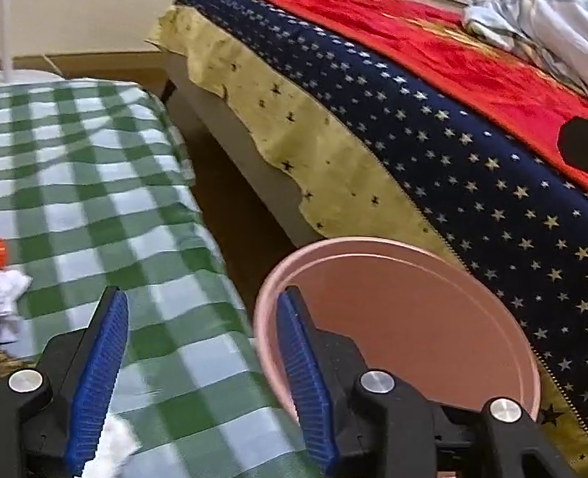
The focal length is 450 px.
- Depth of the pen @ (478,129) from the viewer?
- I'd need a view that shows the pen, and this one doesn't.
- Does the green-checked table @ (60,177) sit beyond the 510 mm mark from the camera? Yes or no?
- No
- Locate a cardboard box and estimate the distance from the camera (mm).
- I can't tell, because I don't see any cardboard box.
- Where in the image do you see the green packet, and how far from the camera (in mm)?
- I don't see the green packet anywhere in the frame.
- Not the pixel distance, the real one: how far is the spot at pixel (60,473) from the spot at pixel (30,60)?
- Roughly 1610 mm.
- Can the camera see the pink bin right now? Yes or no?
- Yes
